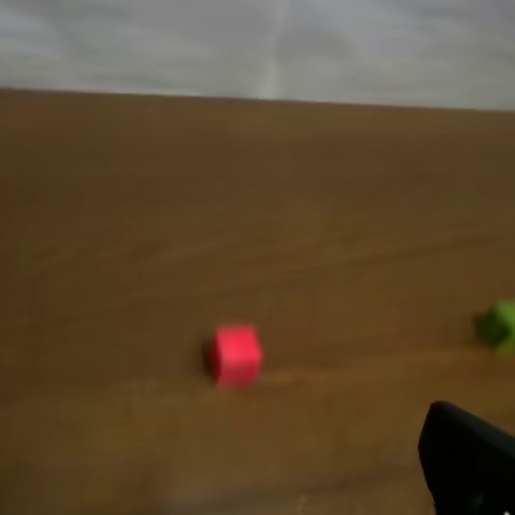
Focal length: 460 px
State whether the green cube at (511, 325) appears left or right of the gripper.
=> right
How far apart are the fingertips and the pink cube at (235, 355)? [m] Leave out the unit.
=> 0.202
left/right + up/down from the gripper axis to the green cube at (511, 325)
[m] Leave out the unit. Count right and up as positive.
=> 0.238, -0.127
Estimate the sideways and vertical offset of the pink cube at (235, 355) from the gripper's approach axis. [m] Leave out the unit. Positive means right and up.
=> 0.022, -0.111
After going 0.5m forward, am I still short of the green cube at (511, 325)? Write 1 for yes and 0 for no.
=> 0
